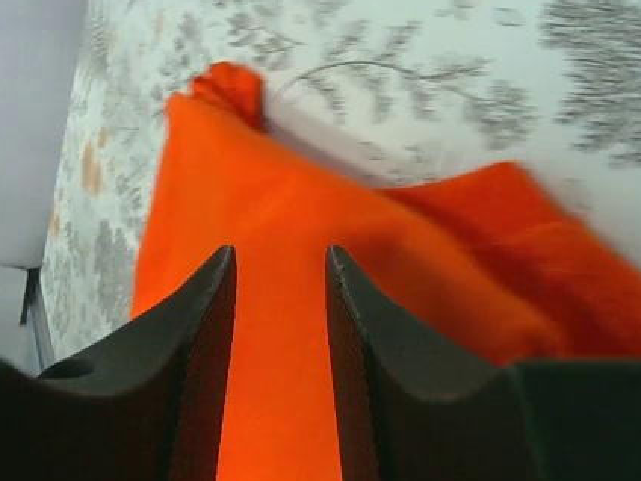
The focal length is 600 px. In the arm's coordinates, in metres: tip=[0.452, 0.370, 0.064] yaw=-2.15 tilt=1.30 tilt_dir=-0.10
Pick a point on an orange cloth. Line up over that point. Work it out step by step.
Orange cloth: pixel (473, 251)
Where the gripper would land: (388, 260)
Error right in the image ≈ 0.024 m
Error up in the image ≈ 0.001 m
Image right, in the arm's axes = (cos(yaw), sin(yaw)) = (cos(-2.15), sin(-2.15)) = (-0.547, -0.837)
Image up, in the arm's axes = (-sin(yaw), cos(yaw)) = (0.837, -0.547)
Move = error right * image right + error up * image up = 0.024 * (-0.547, -0.837) + 0.001 * (0.837, -0.547) = (-0.012, -0.021) m
Goal = tip + move = (0.452, 0.370) + (-0.012, -0.021) = (0.440, 0.349) m
Length of the move = sqrt((-0.012)^2 + (-0.021)^2) = 0.024 m
Lined up to begin with (within 0.02 m)? 0.024 >= 0.02, so no
